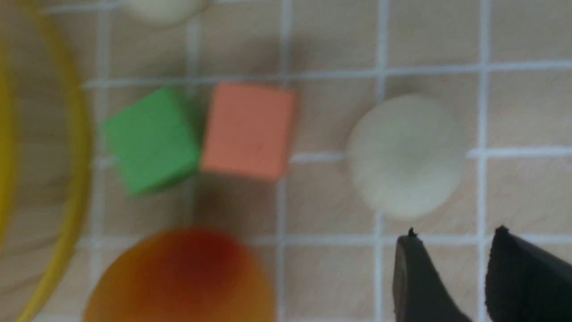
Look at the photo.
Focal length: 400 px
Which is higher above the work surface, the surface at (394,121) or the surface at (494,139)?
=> surface at (394,121)
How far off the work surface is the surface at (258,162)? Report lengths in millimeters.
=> 35
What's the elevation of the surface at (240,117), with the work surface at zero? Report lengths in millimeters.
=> 36
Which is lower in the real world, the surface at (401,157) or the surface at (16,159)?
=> surface at (401,157)
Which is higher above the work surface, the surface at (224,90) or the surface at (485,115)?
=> surface at (224,90)
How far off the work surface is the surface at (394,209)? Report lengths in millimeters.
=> 24
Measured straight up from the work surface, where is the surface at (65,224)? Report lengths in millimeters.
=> 16
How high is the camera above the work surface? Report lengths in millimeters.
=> 208
